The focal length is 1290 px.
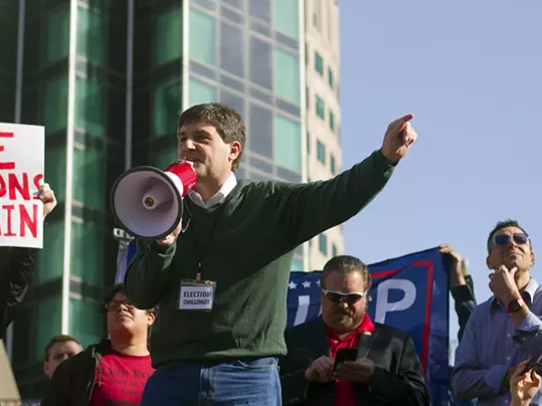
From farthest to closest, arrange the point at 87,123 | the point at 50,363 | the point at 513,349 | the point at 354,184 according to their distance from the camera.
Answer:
1. the point at 87,123
2. the point at 50,363
3. the point at 513,349
4. the point at 354,184

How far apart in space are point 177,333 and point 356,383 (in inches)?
71.5

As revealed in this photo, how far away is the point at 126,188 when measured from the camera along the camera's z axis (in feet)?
15.3

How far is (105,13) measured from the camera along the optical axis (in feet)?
104

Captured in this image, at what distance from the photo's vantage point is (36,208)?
793 cm

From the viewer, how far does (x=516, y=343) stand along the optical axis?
265 inches

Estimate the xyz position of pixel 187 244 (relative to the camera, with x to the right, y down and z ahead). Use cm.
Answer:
(-31, 16, 481)

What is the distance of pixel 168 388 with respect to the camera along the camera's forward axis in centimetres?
462

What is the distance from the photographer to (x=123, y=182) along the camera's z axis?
465 cm

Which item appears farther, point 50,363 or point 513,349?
point 50,363

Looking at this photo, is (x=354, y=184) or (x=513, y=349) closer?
(x=354, y=184)

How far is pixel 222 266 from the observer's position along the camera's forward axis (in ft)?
15.6

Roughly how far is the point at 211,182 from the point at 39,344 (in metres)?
24.5

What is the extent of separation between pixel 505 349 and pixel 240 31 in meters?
25.2

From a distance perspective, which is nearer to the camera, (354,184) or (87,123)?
(354,184)

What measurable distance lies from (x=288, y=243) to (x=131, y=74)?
1066 inches

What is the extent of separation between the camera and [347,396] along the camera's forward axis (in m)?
6.27

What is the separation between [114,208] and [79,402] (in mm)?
2283

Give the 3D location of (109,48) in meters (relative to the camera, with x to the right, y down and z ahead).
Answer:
(-3.97, -3.79, 31.59)

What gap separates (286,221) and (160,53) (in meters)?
26.5

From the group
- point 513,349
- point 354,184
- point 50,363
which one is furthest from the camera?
point 50,363

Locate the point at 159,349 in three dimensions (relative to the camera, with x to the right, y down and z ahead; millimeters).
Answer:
(-408, 535, 4707)

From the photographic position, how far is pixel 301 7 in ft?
109
